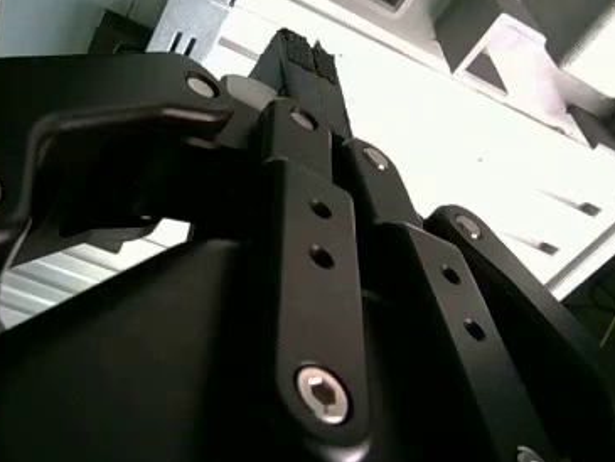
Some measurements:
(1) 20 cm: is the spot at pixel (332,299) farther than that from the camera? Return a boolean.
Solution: false
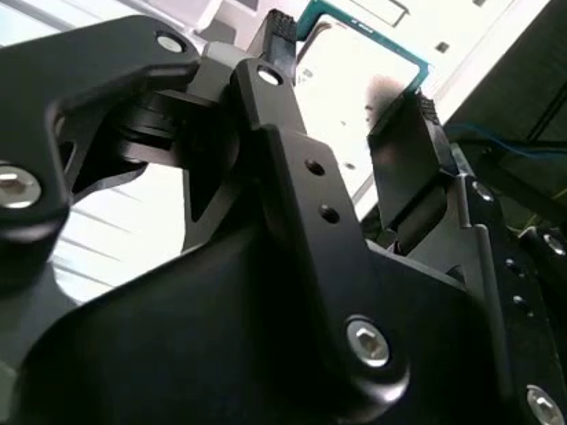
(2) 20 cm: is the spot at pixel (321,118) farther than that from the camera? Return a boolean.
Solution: false
